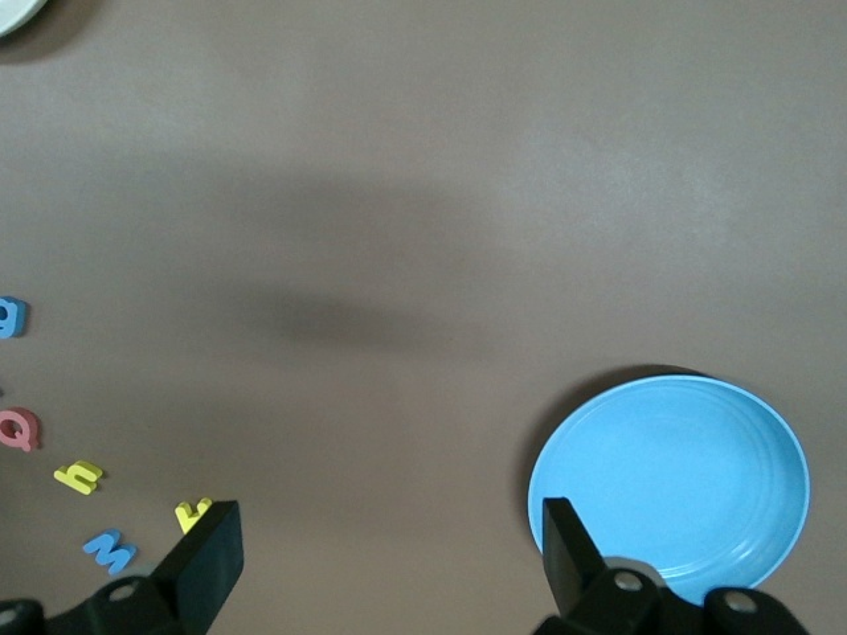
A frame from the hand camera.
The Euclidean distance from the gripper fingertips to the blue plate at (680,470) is 30 centimetres.
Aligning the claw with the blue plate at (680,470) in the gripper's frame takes 20 centimetres to the right and 8 centimetres down.
